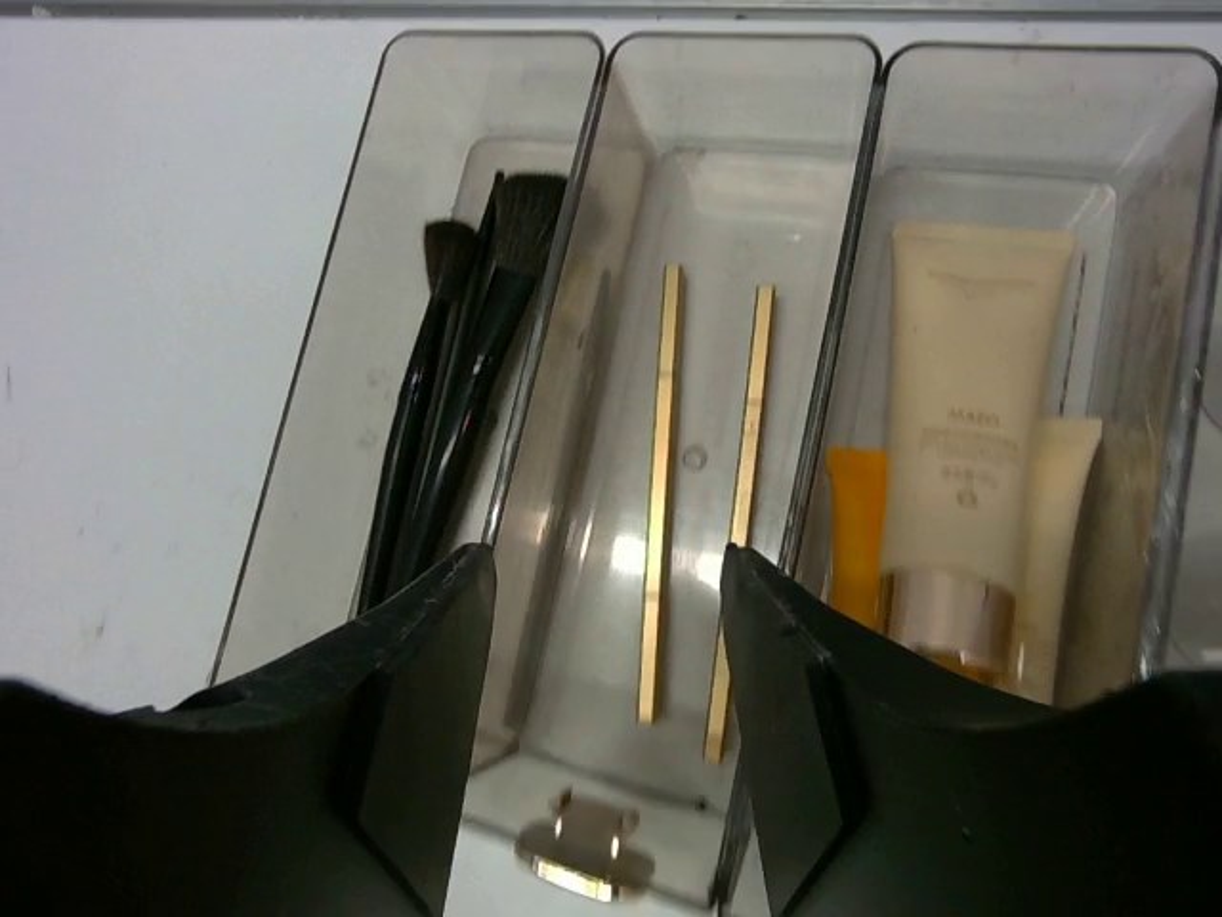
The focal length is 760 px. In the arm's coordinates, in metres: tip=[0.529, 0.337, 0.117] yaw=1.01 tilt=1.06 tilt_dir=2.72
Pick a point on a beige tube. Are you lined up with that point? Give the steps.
Beige tube: at (978, 287)
Spot straight below the gripper: (692, 576)
Gap right in the picture ~ 0.093 m
Gap up in the picture ~ 0.085 m
Picture right, in the arm's axes = (cos(yaw), sin(yaw)) = (cos(1.01), sin(1.01)) = (0.532, 0.847)
Picture up, in the arm's axes = (-sin(yaw), cos(yaw)) = (-0.847, 0.532)
Move = gap right * picture right + gap up * picture up = 0.093 * (0.532, 0.847) + 0.085 * (-0.847, 0.532) = (-0.023, 0.124) m
Goal = tip + move = (0.529, 0.337) + (-0.023, 0.124) = (0.506, 0.461) m
Length of the move = sqrt((-0.023)**2 + 0.124**2) = 0.126 m
Lined up (within 0.02 m)? 0.126 >= 0.02, so no
